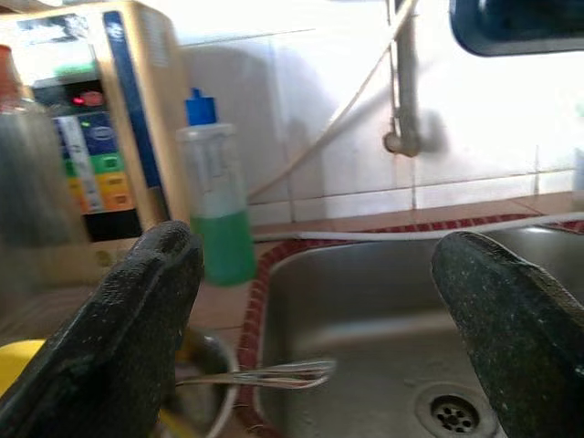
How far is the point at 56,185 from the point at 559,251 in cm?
55.9

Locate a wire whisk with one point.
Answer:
(274, 372)

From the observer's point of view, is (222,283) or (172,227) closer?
(172,227)

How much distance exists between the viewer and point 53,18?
32.2 cm

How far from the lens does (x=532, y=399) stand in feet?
0.216

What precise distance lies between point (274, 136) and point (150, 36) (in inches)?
8.91

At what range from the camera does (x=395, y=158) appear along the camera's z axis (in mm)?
546

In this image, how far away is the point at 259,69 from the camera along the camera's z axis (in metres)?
0.508

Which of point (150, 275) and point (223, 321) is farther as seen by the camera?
point (223, 321)

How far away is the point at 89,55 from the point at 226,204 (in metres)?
0.184

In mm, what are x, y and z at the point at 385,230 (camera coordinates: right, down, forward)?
(126, 15, 502)

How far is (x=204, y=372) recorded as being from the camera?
23.8cm

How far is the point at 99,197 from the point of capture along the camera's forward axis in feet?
1.215

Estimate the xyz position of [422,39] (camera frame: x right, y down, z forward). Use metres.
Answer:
(0.177, -0.248, 0.498)

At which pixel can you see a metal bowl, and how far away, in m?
(214, 383), 0.226 m

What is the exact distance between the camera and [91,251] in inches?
13.29

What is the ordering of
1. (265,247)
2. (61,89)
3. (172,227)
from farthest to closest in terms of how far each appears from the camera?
(265,247) → (61,89) → (172,227)

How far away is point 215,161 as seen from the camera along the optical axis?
0.358 meters

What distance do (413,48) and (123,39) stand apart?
372 mm
